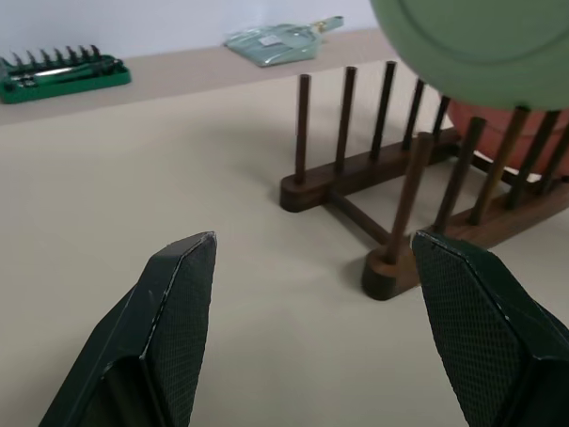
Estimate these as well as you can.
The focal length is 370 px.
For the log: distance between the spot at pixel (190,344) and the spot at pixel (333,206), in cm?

Around 20.6 centimeters.

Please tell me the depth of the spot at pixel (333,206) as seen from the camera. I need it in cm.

Around 27.2 centimeters.

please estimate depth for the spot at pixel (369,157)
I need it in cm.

Around 29.8 centimeters.

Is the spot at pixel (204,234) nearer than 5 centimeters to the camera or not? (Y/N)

N.

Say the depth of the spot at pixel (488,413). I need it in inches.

Around 2.6 inches.

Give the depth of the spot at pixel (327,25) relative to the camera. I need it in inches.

Around 24.9 inches.

